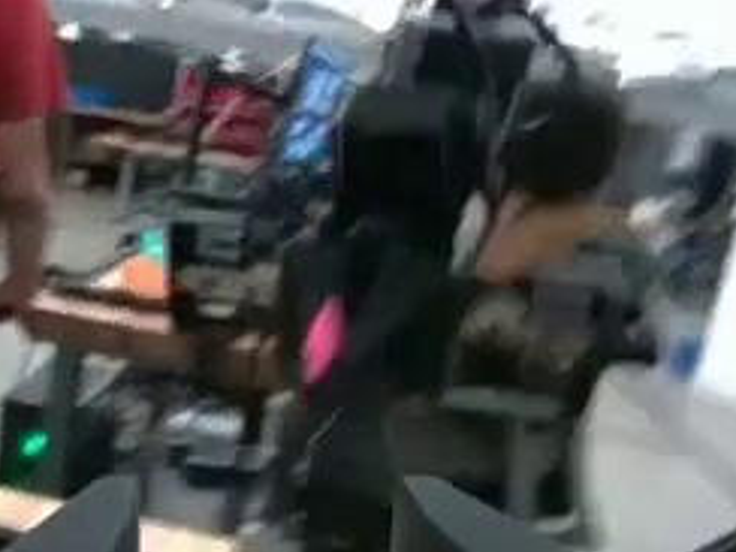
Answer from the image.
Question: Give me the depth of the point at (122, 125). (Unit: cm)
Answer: About 549.5 cm from the camera.

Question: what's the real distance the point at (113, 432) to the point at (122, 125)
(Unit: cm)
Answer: Estimated: 332.5 cm.

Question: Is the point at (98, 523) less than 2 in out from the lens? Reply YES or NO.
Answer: NO

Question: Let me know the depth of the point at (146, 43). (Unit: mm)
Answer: It's roughly 5401 mm from the lens.

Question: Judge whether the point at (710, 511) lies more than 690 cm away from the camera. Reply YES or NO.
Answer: NO

